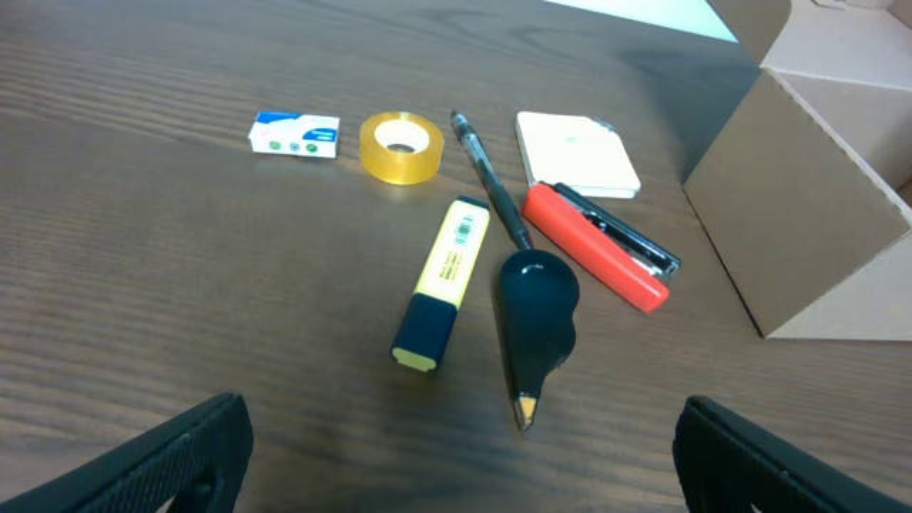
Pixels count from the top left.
How long is the white eraser at (287,133), as best you can tell?
[1] 29 mm [2] 53 mm
[2] 53 mm
what is distance of the yellow tape roll to the camera
[1] 153 mm [2] 311 mm
[2] 311 mm
To grasp the yellow tape roll, what opening width is needed?
[1] 52 mm [2] 16 mm [3] 29 mm
[1] 52 mm
49 mm of clearance, enough for the yellow highlighter?
[1] No [2] Yes
[2] Yes
What depth does the camera see the white eraser at (287,133) at?
[1] 593 mm [2] 293 mm [3] 145 mm [4] 71 mm
[2] 293 mm
